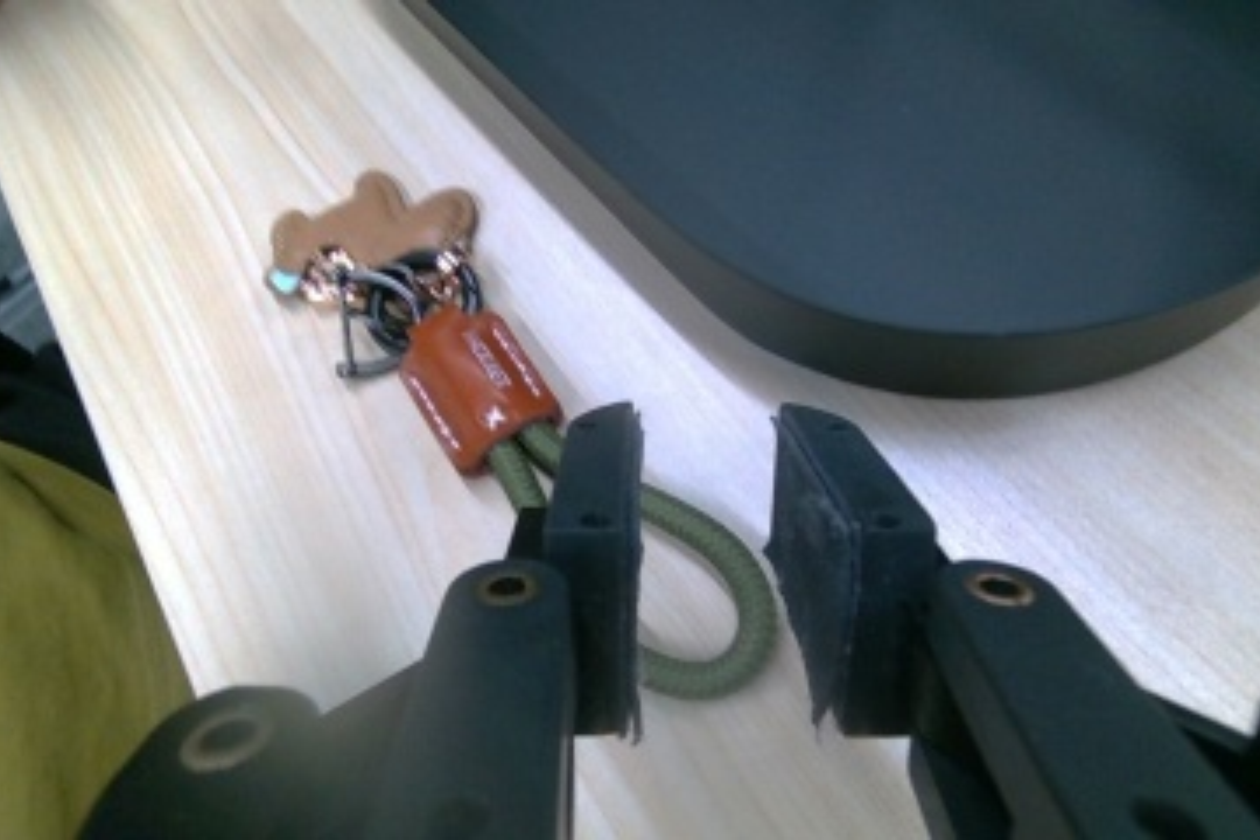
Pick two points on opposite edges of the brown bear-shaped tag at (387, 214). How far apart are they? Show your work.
True size ≈ 5.4 cm
Edges: (272, 243), (469, 194)
Size in pixels = √((469 - 272)² + (243 - 194)²) = 203 px
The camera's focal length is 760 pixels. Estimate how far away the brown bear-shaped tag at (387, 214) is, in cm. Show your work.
Depth = focal length × true size / size in pixels = 760 × 5.4 / 203 = 20.2 cm
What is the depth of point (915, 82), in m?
0.17
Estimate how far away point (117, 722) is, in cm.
21.9
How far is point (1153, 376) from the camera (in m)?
0.14
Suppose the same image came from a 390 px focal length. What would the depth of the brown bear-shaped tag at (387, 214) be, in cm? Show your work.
Depth = focal length × true size / size in pixels = 390 × 5.4 / 203 = 10.4 cm
